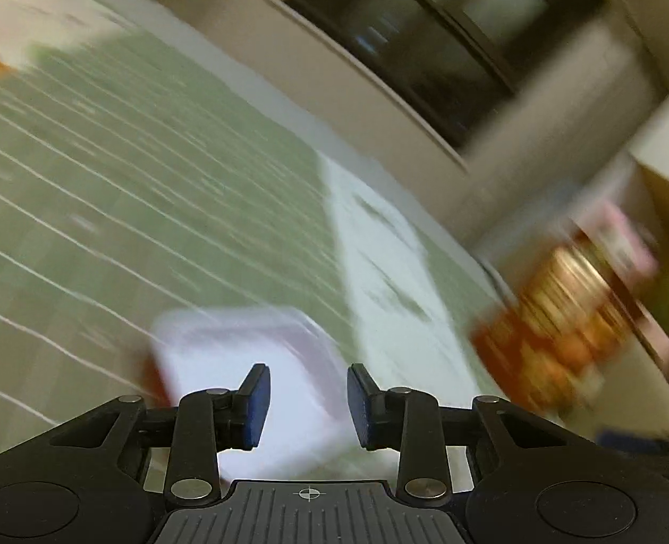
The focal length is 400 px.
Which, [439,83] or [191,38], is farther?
[439,83]

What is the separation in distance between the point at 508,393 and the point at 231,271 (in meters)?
0.64

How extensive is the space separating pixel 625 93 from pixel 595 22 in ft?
1.56

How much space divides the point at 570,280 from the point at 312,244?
553mm

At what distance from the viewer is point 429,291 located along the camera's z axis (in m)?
0.79

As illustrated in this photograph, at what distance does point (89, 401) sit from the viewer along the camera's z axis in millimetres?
189

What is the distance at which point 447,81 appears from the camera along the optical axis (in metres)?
2.00

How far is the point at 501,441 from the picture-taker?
0.07m

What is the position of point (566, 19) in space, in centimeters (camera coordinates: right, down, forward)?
(143.1, -151.0, 173.2)

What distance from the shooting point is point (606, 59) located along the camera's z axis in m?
1.76

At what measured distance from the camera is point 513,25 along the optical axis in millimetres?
1805

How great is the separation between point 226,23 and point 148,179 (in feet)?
5.92

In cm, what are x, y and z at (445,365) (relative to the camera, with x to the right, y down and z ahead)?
(17.7, 14.7, 60.6)

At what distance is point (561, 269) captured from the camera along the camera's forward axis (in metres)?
0.73

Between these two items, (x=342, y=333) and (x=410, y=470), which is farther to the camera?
(x=342, y=333)

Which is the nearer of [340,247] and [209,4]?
[340,247]

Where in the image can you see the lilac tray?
(243, 366)

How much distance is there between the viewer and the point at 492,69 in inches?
76.57
